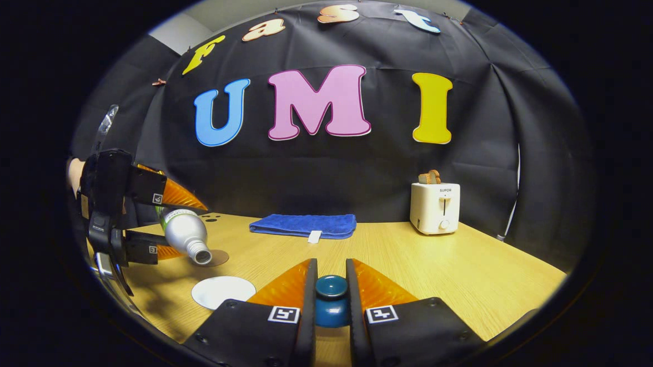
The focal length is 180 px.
Prompt: What is the depth value of the cream toaster seen at [435, 207]? Answer in inches. Answer in JSON.
Response: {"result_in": 16.0}

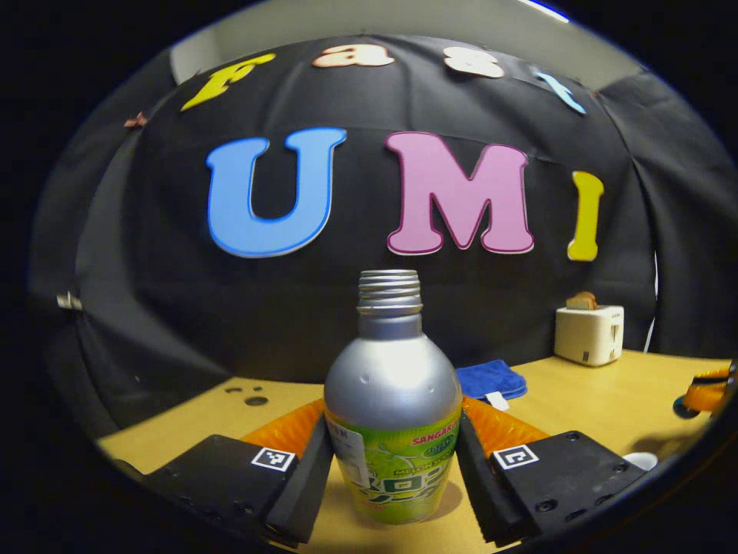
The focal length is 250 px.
Prompt: What is the depth value of the silver bottle seen at [392, 369]? Answer in inches. Answer in JSON.
Response: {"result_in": 3.3}

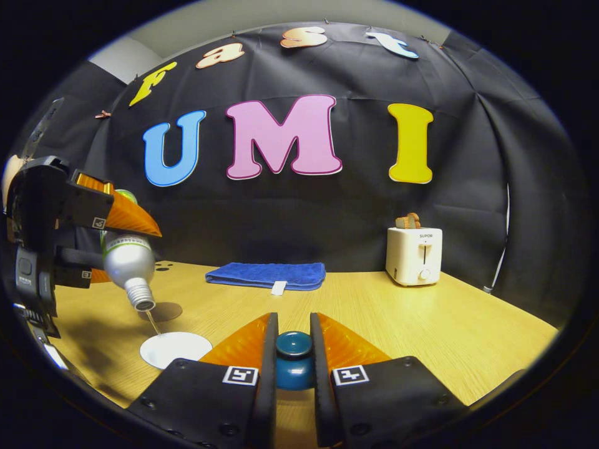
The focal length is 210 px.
Prompt: What is the depth value of the teacup lid seen at [293, 358]? Answer in inches. Answer in JSON.
Response: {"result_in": 3.6}

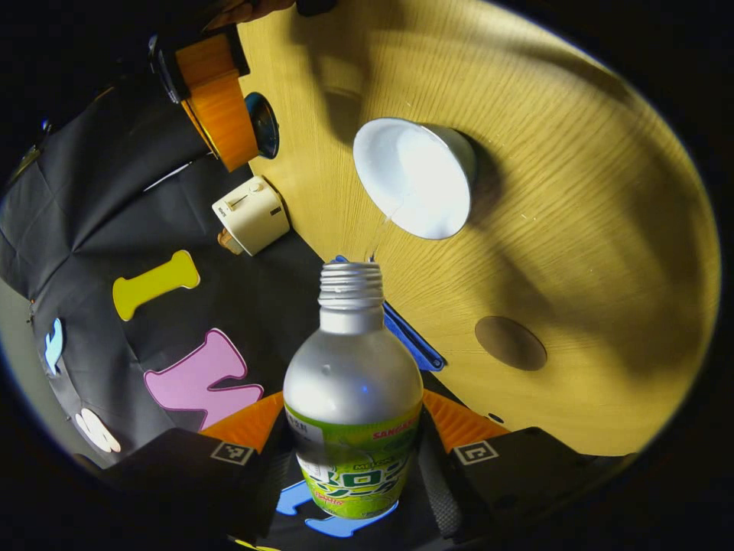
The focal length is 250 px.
Prompt: What is the depth value of pixel [176, 409]? Answer in inches. Answer in JSON.
Response: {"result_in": 13.8}

